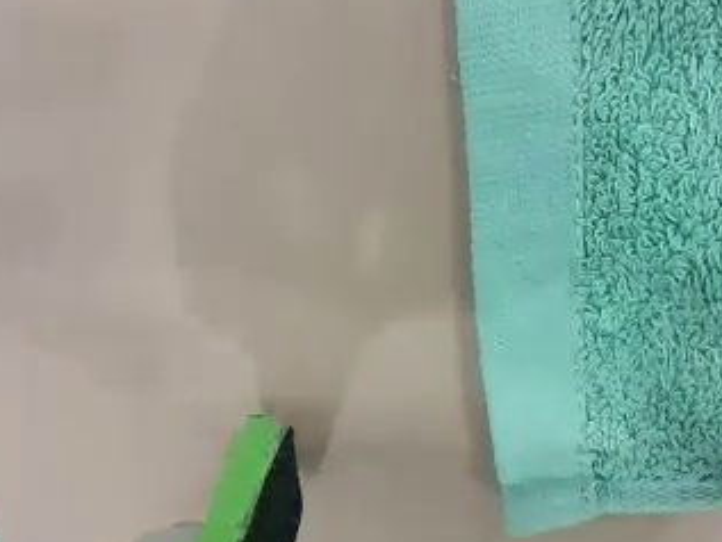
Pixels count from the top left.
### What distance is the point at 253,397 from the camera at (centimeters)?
Roughly 14.9 cm

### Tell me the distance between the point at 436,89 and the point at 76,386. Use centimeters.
Roughly 9.0 cm

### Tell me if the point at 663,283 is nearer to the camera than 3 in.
No

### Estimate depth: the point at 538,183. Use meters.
Roughly 0.122 m

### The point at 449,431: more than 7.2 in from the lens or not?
No

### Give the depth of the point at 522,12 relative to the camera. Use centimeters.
Roughly 11.1 cm

